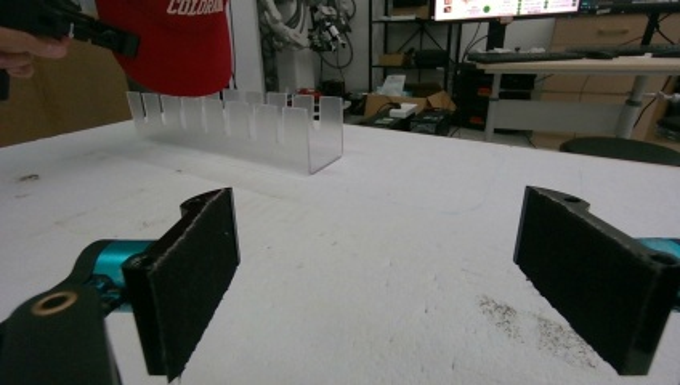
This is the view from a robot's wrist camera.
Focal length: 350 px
How far into the scene is the red cap @ 172,44, counting from the camera? Tell me briefly.
Answer:
Close to 37.5 cm.
Identify whichever of pixel 600,66 and pixel 337,40 lies farther from the camera. Tell me briefly.
Answer:
Pixel 337,40, it's more distant.
How far does the camera sit from pixel 425,113? Tell me briefly.
Answer:
Its depth is about 191.6 cm.
which one closer to camera, pixel 157,276 or pixel 374,39? Tell me briefly.
Answer:
Pretty sure it's pixel 157,276.
Would you say pixel 615,265 is behind pixel 242,259, depth-wise, from the camera's view? Write 1 for yes and 0 for no.
Answer:
0
